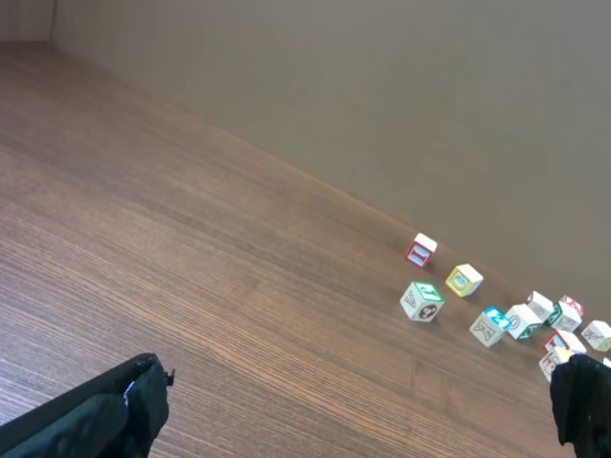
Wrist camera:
**Question:** Would telling the robot to swing its gripper leftward in the camera frame send it toward it or away from it, with respect to the green-faced cube at (x=421, y=299)?
**Answer:** Away from it.

**Question:** Suppose the picture is shown in a mirror. Does the red-faced cube at (x=424, y=246) then appear on the right?
**Answer:** No.

**Question:** In the camera's view, would moving the gripper a little to the left bring it sideways nearer to the red-faced cube at (x=424, y=246)?
**Answer:** No.

